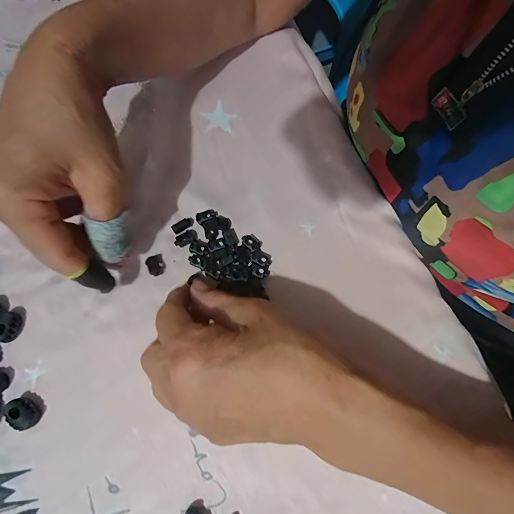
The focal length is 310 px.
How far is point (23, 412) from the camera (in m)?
0.207
